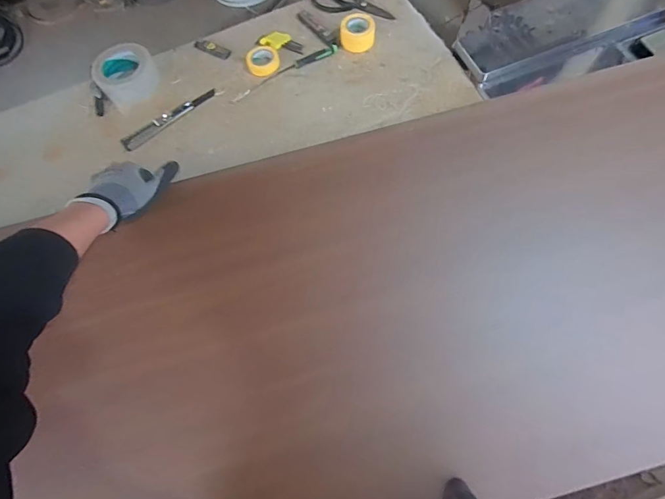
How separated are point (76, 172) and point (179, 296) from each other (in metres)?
0.39

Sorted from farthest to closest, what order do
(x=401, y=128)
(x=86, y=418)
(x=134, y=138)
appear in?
(x=134, y=138), (x=401, y=128), (x=86, y=418)

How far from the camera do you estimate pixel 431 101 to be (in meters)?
0.69

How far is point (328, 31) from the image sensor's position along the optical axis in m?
0.76

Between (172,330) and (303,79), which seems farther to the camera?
(303,79)

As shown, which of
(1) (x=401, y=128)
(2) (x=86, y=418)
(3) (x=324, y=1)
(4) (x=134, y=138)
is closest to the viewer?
(2) (x=86, y=418)

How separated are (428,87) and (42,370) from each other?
77.2 centimetres

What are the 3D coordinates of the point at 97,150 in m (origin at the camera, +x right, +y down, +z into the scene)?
(-0.472, -0.199, 0.733)

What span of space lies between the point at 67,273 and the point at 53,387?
20.1 centimetres

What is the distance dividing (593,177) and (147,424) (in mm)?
782

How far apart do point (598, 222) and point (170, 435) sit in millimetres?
735

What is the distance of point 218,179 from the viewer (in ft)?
1.88

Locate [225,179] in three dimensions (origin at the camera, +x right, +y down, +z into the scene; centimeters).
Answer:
(-16.6, -10.9, 57.0)

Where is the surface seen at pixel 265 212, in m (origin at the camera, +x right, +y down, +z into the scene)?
(-0.105, -0.058, 0.571)

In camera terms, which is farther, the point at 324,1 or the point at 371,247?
the point at 324,1

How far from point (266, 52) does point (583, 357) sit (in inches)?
31.25

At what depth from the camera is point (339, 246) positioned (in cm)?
60.9

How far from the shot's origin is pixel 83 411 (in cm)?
49.1

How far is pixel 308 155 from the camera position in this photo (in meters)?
0.59

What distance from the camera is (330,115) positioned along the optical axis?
2.245ft

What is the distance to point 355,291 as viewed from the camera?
0.61 metres

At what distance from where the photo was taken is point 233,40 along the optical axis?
2.495ft
